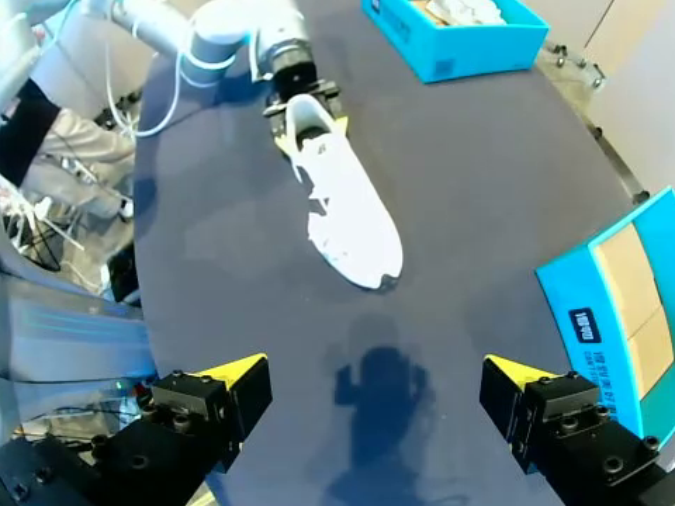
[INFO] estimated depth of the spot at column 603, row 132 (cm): 110.2
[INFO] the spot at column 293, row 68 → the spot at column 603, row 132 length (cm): 182.4
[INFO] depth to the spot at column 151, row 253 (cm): 47.7
